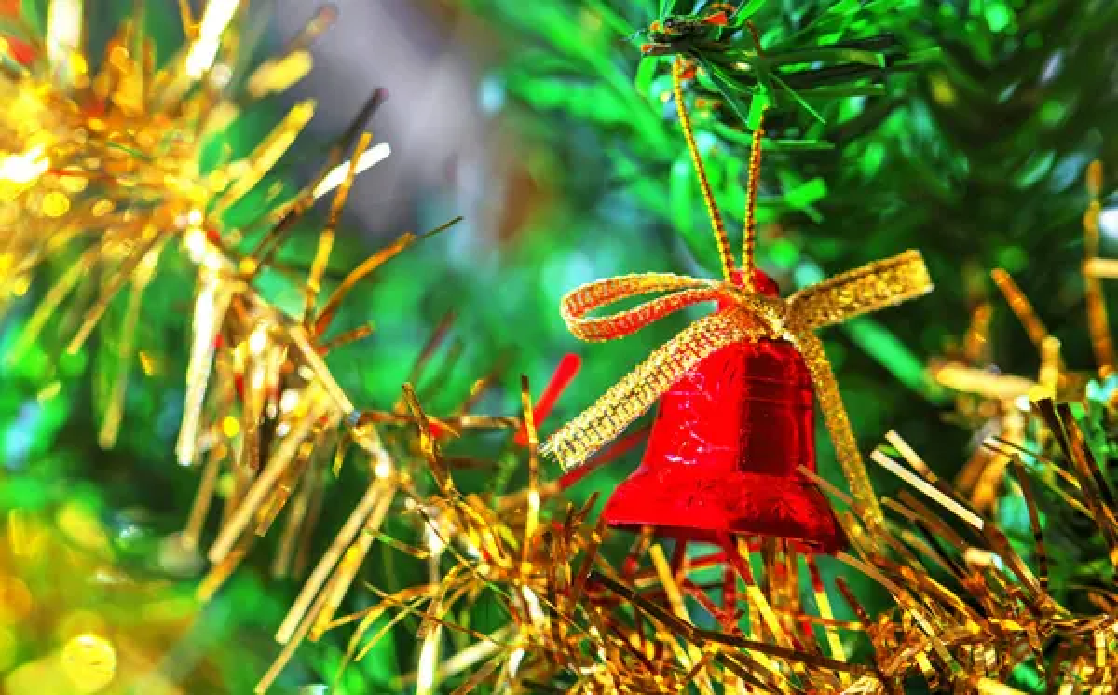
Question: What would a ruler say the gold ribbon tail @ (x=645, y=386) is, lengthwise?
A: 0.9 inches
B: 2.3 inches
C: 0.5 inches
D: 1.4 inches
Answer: D

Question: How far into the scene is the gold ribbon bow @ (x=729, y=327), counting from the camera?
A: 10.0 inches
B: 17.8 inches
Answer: A

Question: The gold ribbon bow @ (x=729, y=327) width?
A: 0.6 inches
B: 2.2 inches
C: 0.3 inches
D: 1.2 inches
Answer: B

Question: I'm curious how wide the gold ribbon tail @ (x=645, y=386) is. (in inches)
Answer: 0.2 inches.

